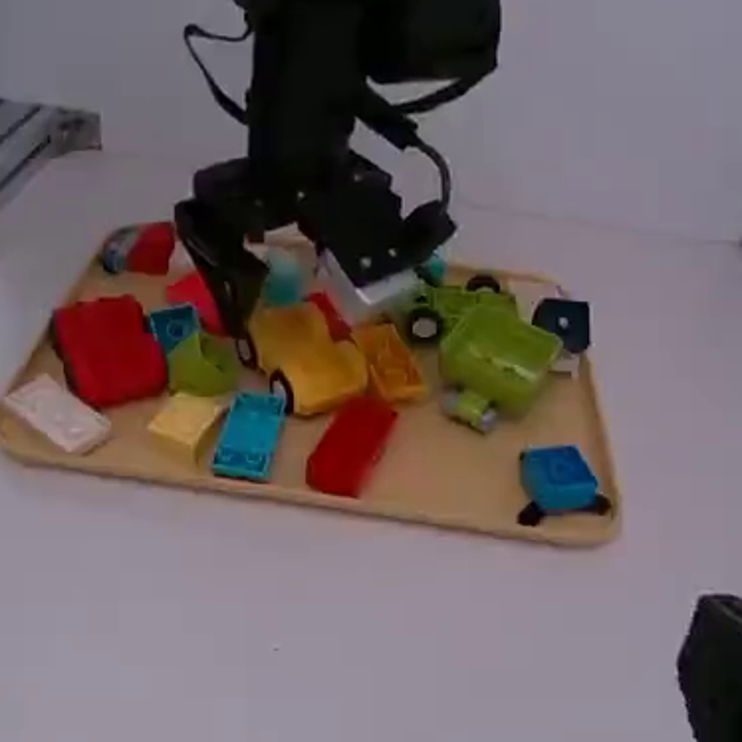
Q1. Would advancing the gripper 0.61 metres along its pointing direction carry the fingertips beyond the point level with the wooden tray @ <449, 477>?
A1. Yes.

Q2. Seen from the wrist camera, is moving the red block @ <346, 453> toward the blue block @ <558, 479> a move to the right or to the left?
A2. Right.

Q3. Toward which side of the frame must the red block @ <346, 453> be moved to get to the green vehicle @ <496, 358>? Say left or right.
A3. Right.

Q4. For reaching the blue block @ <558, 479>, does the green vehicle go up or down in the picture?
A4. Down.

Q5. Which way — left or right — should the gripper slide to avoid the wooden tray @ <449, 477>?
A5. Left.

